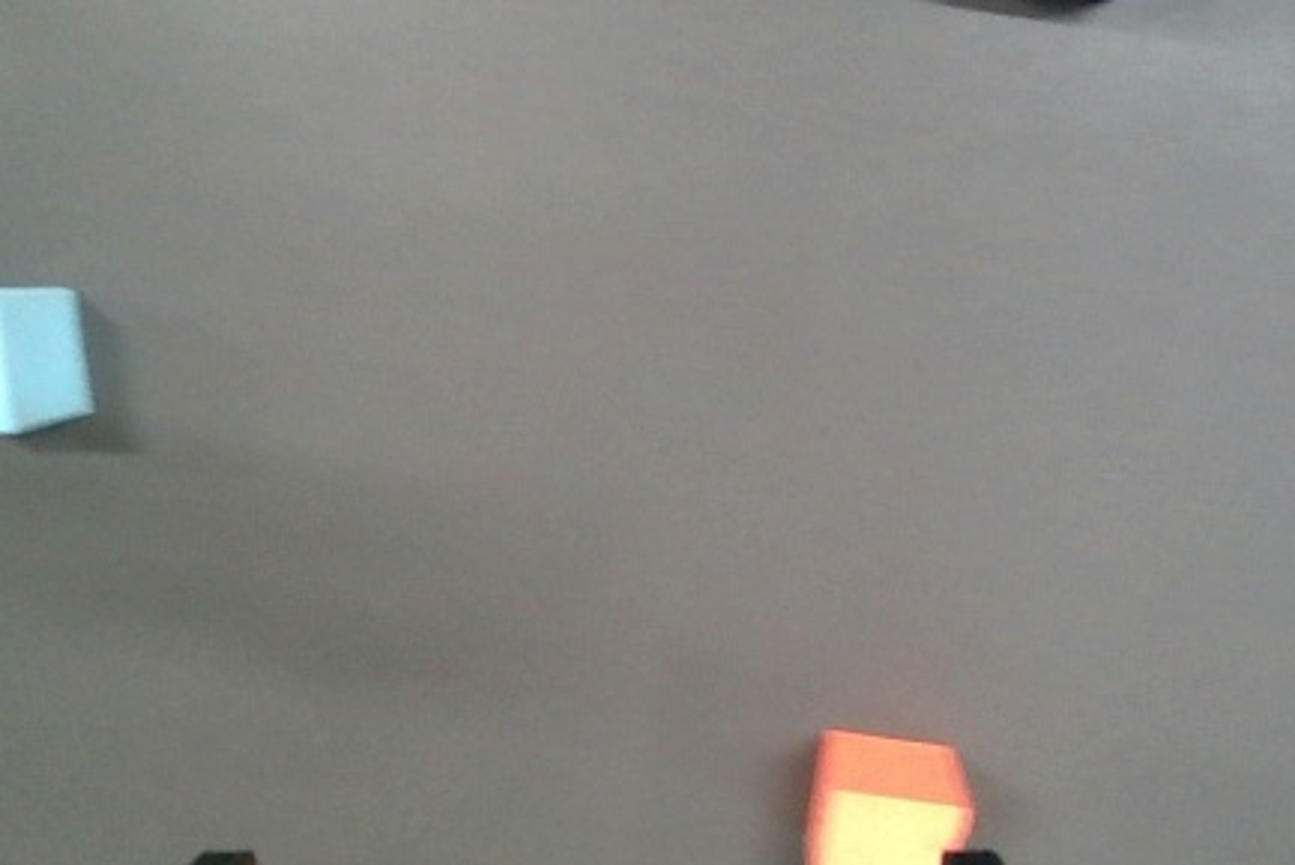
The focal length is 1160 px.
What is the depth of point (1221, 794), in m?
0.569
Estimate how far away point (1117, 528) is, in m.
0.543
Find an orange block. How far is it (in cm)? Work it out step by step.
Pixel: (895, 809)
Edges: (808, 817), (968, 840)
Span in pixels = sqrt((968 - 808)**2 + (840 - 817)**2) = 162 px
Physical span ~ 7.4 cm
Distance from the camera = focal length * physical span / span in pixels = 1160 * 7.4 / 162 = 53.0 cm
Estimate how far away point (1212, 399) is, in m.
0.524
